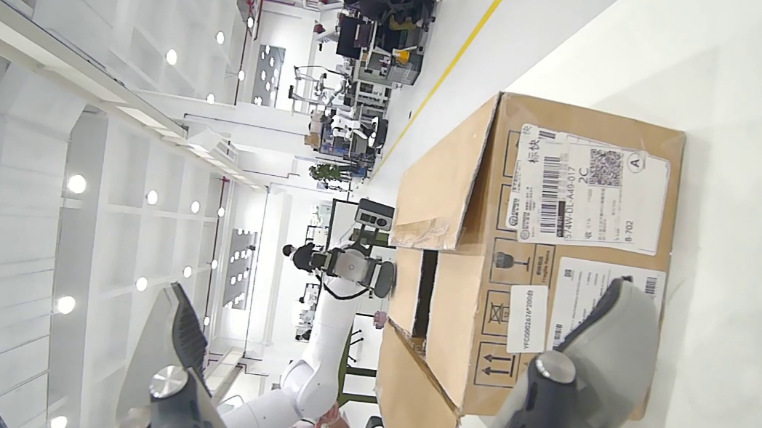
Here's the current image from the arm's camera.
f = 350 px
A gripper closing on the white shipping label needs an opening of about 0.08 metres.
